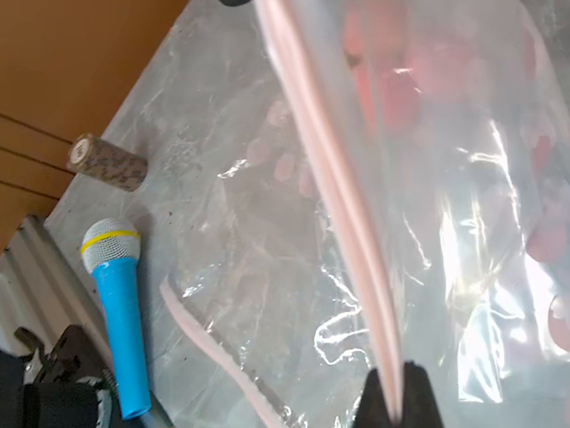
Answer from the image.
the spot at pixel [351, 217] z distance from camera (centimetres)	9
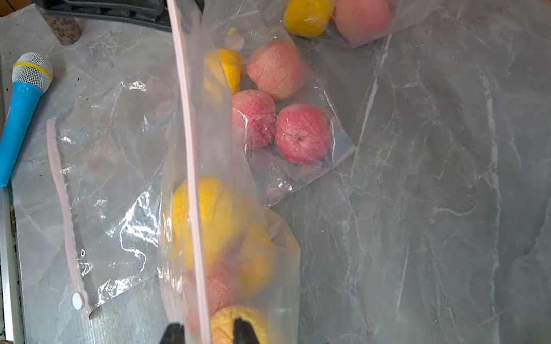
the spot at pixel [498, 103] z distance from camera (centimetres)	44
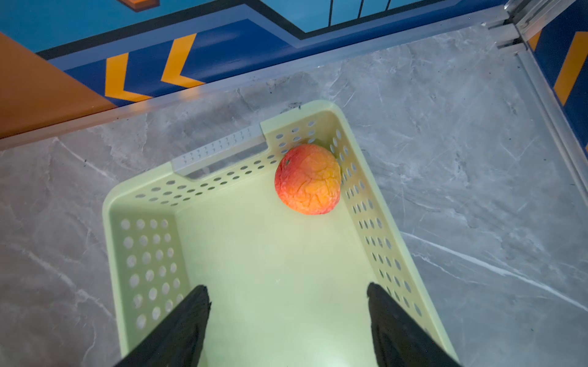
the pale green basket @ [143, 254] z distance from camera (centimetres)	19
